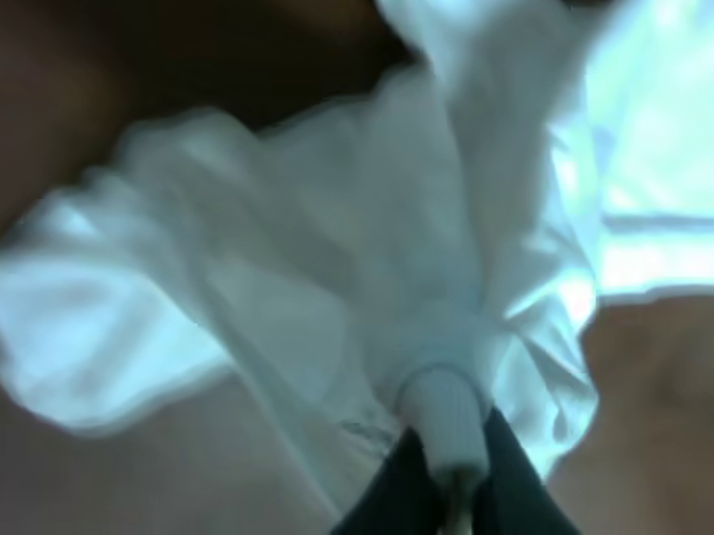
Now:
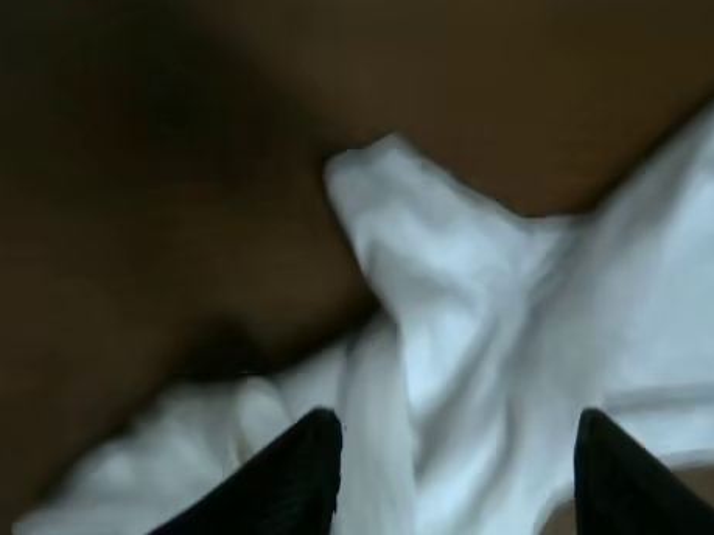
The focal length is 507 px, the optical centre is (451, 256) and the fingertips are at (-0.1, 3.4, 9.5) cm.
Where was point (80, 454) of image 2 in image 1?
[27, 203]
